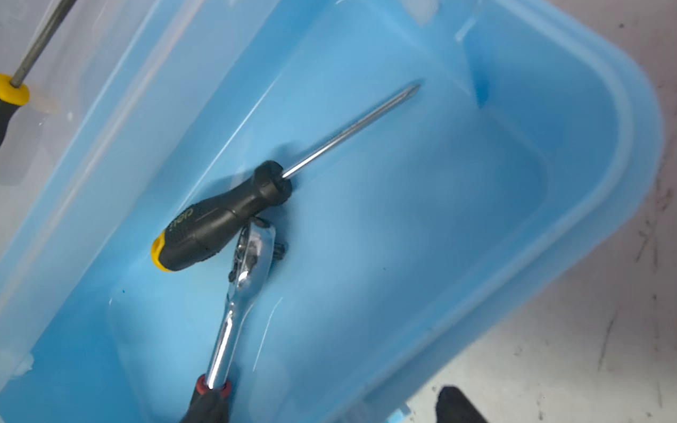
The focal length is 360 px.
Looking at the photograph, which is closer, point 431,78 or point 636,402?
point 636,402

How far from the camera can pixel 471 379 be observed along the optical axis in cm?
14.7

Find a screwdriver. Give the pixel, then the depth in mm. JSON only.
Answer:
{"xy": [220, 218], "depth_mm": 182}

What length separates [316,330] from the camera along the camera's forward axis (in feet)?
0.578

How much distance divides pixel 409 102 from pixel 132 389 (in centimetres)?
23.2

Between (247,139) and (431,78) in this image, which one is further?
(247,139)

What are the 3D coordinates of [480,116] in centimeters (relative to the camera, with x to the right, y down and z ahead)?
(5.9, -3.7, 15.2)

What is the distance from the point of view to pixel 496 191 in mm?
148

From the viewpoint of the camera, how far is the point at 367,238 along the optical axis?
0.169 metres

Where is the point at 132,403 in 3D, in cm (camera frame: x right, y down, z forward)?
(-12.9, 11.2, 22.1)

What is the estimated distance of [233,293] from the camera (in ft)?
0.609

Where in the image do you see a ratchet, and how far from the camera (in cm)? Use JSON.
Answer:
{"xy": [242, 280], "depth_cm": 18.2}

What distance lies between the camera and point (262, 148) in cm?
19.8

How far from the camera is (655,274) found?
126mm

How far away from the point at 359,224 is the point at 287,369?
0.078 m

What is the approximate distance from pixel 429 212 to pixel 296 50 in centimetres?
10.9

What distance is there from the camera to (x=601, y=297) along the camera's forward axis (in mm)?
132

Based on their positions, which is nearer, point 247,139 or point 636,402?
point 636,402

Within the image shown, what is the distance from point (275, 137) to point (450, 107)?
0.300ft
